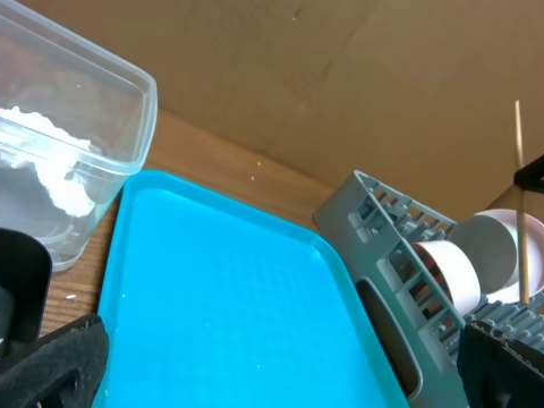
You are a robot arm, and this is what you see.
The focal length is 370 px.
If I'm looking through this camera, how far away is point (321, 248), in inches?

20.5

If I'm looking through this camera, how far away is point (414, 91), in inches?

26.5

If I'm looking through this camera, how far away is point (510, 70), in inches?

27.1

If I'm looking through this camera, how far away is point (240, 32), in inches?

21.4

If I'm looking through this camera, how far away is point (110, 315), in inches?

10.3

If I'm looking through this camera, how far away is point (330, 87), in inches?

24.9

